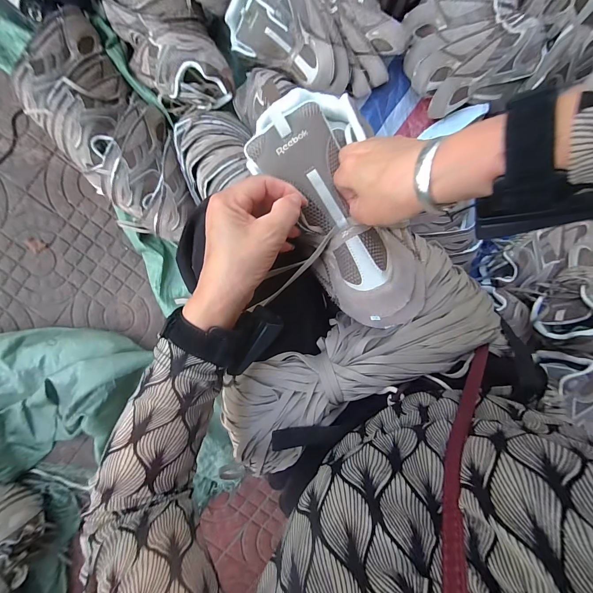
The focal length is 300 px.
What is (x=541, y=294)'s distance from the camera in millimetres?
626

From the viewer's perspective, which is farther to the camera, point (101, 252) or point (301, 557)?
point (101, 252)

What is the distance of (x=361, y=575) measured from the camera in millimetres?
165

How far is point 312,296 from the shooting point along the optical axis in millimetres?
360

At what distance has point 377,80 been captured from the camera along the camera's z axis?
2.336 feet

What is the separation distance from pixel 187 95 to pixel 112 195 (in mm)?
266

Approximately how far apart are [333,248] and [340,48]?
1.898ft

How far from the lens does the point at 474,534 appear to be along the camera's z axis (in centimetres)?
16.2

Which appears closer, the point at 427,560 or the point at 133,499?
the point at 427,560

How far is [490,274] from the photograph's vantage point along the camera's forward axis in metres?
0.789

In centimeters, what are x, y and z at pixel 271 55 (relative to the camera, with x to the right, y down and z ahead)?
(-5.3, -51.8, 65.0)

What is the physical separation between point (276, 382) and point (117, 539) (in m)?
0.172

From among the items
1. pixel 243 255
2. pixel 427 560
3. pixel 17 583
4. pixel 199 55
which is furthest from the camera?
pixel 17 583

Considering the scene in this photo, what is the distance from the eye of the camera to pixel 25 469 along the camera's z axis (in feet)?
2.767

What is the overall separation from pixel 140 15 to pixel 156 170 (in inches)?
11.57

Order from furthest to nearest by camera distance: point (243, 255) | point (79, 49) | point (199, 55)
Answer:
point (79, 49)
point (199, 55)
point (243, 255)

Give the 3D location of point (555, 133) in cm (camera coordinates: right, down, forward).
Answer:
(12.7, -8.0, 14.8)

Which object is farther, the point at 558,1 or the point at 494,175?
the point at 558,1

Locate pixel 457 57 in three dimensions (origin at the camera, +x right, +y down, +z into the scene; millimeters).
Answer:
(362, -538, 678)

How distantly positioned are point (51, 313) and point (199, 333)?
0.857 m

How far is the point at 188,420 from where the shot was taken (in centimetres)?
25.1

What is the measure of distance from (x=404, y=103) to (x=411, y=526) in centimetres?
91.2

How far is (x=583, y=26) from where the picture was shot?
0.581m
